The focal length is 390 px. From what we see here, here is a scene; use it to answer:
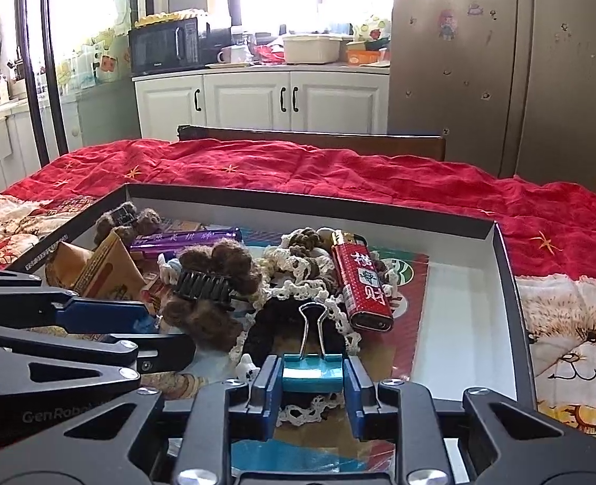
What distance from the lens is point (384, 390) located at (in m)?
0.096

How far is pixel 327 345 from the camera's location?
7.31 inches

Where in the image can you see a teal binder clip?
(312, 373)

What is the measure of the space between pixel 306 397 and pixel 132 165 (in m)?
0.429

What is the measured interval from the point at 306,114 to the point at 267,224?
1.480m

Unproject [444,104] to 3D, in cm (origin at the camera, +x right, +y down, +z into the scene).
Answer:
(46.1, -44.6, 114.1)

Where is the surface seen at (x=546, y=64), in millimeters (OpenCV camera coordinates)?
(757, -569, 950)

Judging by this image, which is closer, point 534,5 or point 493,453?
point 493,453

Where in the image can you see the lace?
[312, 412]

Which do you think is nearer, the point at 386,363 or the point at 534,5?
the point at 386,363

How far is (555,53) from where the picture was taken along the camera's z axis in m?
0.922

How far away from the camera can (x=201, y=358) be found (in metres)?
0.198

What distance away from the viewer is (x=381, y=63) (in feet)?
5.088

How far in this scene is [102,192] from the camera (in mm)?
433

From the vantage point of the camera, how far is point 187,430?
0.069 meters

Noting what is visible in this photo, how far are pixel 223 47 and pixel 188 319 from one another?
2015mm

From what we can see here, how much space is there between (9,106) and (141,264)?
9.242 feet

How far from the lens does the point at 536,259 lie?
276 mm
